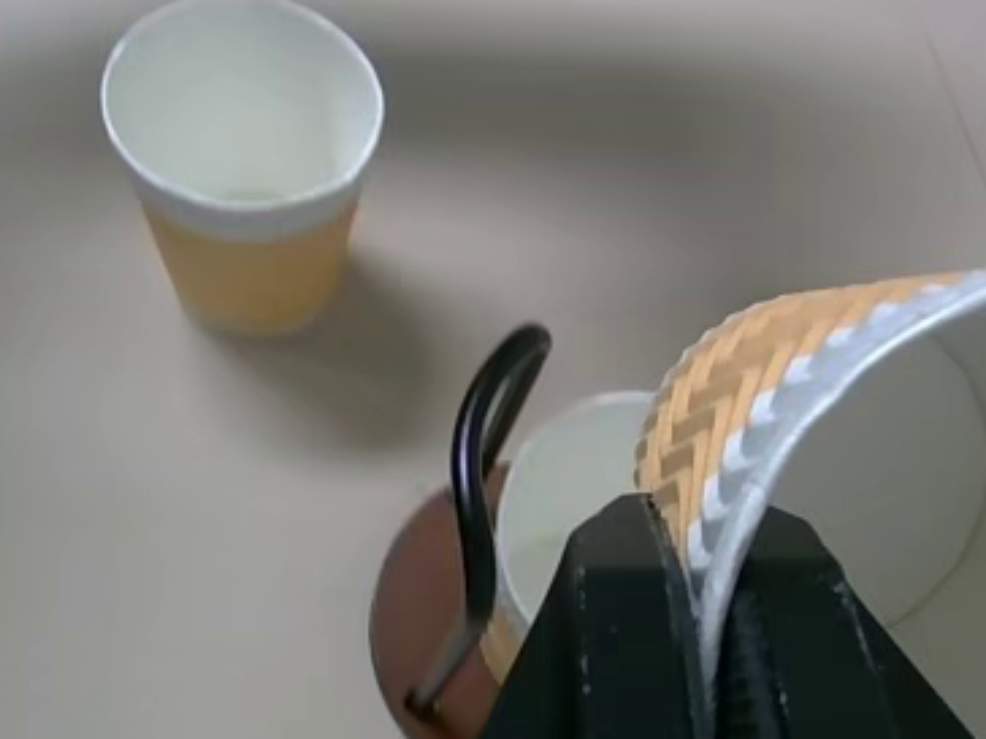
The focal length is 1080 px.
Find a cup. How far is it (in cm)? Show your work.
Pixel: (239, 98)
Edge pixels: (142, 205), (384, 102)
Span in pixels = √((384 − 142)² + (205 − 102)²) = 263 px
True span ≈ 7.3 cm
Distance from the camera = focal length × true span / span in pixels = 1080 × 7.3 / 263 = 30.0 cm
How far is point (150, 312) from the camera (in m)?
0.359
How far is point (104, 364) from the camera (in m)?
0.348
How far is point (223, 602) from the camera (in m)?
0.327
